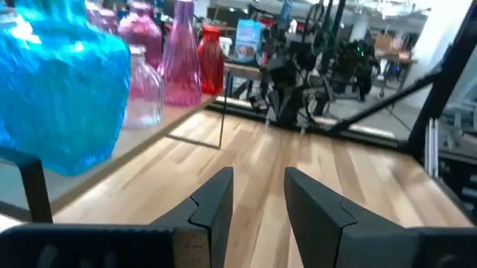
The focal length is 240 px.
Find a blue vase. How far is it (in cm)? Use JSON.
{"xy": [65, 60], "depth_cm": 13.5}
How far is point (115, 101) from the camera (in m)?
0.178
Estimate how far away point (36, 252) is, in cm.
3.5
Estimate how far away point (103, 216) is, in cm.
32.7
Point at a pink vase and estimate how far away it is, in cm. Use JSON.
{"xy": [179, 70], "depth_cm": 33.6}
